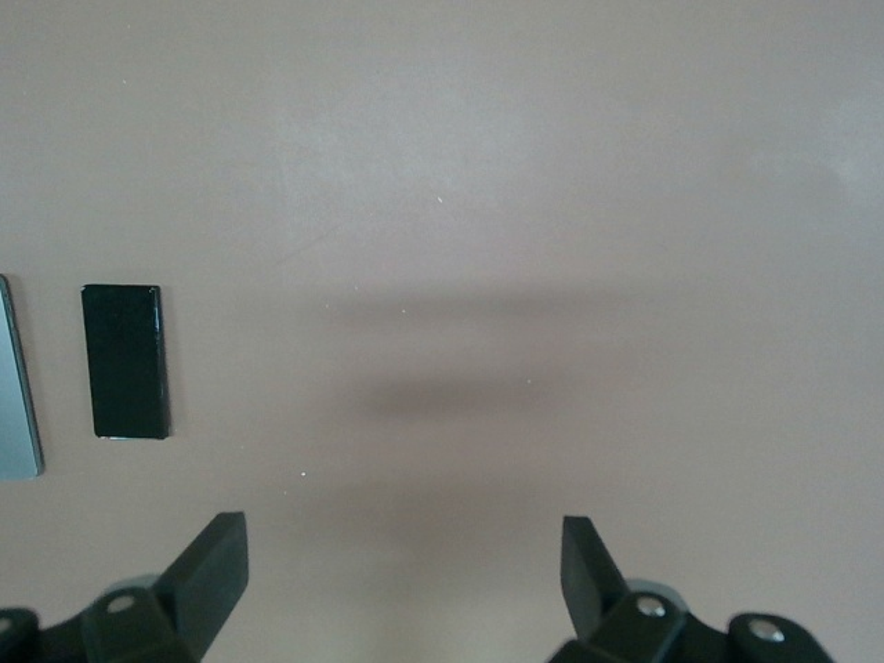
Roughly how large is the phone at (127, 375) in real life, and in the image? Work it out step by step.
Actual size ≈ 16.0 cm
Endpoints: (119, 284), (133, 439)
Apparent size = √((133 - 119)² + (439 - 284)²) = 156 px
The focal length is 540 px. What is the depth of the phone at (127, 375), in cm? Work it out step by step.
Distance from the camera = focal length × actual size / apparent size = 540 × 16.0 / 156 = 55.4 cm
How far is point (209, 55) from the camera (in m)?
0.481
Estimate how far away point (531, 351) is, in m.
0.547
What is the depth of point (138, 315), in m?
0.524
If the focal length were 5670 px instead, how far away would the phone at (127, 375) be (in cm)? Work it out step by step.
Distance from the camera = focal length × actual size / apparent size = 5670 × 16.0 / 156 = 581.5 cm
